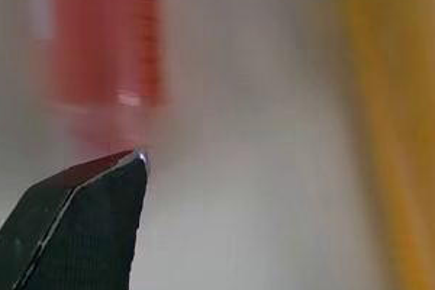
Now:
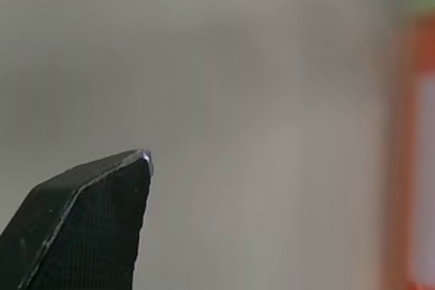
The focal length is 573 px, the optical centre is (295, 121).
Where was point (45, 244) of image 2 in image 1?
on the gripper
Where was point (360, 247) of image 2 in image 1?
[15, 14]
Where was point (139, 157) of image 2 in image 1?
on the gripper
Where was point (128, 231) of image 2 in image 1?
on the gripper
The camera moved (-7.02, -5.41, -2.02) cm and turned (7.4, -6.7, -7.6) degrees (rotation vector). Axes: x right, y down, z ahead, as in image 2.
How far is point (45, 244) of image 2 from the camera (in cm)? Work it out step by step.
In image 1: it moves with the camera, so can't triangulate
Estimated depth ~ 6.5 cm
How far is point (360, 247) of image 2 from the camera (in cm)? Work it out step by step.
In image 1: (15, 14)
Lens distortion: small
Without the rotation = (15, 14) rotated by (-7.4, 6.7, 7.6) degrees = (109, 63)
Shift in x = 109 - 360 = -251 px
Pixels from centre = 109 - 295 = -186 px
Depth = (focal length * move right - pixels from centre * move ahead) / shift = (573 * (-7.02) - (-186) * (-2.02)) / (-251) = (-4022.46 - 375.72) / (-251) = -4398.18 / (-251) = 17.5 cm
